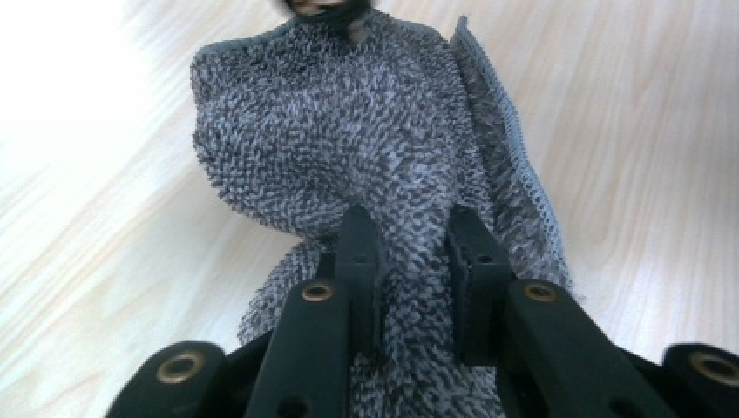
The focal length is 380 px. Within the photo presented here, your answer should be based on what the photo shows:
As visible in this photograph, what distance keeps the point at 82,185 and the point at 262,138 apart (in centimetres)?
13.5

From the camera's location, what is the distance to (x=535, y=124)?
21.3 centimetres

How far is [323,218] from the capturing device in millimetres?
98

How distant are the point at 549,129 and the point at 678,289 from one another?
101mm

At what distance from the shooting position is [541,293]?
6.9 cm

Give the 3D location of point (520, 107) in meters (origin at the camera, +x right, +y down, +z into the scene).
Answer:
(0.087, -0.059, 0.217)

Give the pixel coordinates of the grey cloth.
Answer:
(366, 175)

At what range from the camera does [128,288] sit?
0.519ft

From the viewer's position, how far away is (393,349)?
0.076 m

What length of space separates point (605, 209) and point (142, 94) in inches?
9.83

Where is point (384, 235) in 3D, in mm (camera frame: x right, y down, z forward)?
(3, 6, 80)

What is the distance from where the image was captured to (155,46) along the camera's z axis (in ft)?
0.698

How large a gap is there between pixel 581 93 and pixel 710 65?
0.328 feet

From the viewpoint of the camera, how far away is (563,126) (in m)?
0.214

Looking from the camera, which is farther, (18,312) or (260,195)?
(18,312)

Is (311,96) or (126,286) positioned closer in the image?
(311,96)

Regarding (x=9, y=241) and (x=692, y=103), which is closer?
(x=9, y=241)

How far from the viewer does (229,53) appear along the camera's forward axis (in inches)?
4.05
